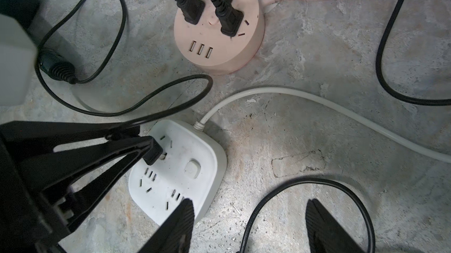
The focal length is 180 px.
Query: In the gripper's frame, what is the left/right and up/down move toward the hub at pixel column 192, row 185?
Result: The sideways and vertical offset from the gripper's axis to the hub at pixel column 192, row 185 is 5.8 centimetres to the left and 6.2 centimetres down.
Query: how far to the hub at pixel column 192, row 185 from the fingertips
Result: The gap from the gripper tips to the hub at pixel column 192, row 185 is around 11.1 centimetres.
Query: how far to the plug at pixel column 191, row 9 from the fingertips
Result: The gap from the gripper tips to the plug at pixel column 191, row 9 is around 19.8 centimetres.
